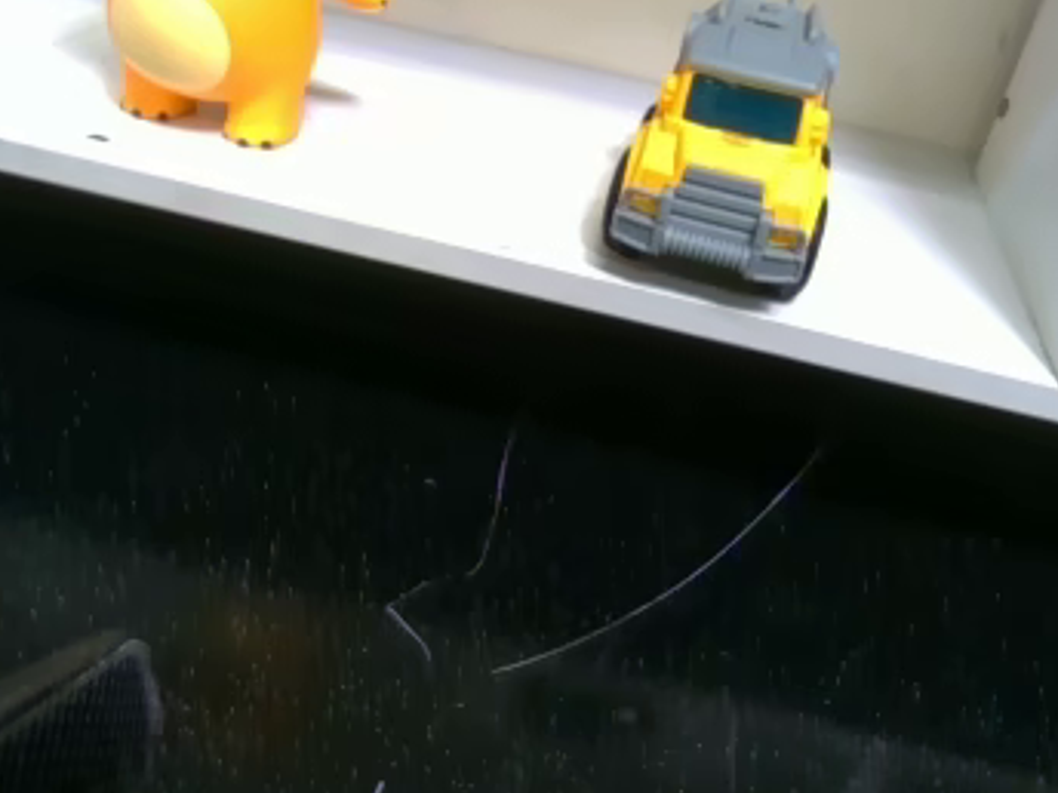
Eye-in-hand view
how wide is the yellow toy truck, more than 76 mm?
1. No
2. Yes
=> 1. No
